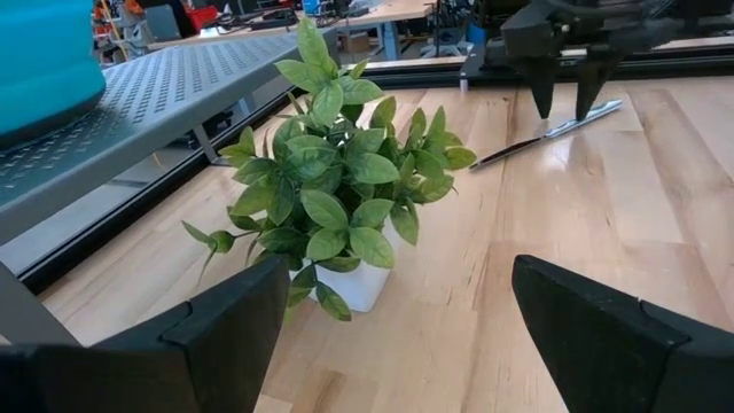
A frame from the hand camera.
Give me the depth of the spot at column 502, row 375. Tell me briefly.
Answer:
Around 21.0 centimeters.
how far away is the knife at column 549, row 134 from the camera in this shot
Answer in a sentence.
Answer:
It's roughly 42.4 centimeters from the lens.
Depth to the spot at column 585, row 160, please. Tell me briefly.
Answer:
Close to 37.4 centimeters.
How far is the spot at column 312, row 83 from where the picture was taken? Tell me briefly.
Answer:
17.5 centimeters or so.
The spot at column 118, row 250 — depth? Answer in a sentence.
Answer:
The depth is 37.8 centimeters.
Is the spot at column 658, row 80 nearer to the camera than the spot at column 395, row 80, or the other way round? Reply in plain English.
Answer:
The spot at column 658, row 80, by the look of it.
